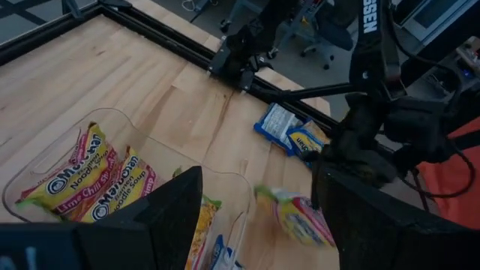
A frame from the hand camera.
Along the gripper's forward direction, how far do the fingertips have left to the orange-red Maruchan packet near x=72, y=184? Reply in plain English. Still 15.4 cm.
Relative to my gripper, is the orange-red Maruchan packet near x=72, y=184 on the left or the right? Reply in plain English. Should be left.
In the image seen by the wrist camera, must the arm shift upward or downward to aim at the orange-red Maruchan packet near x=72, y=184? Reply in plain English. That's a move down.
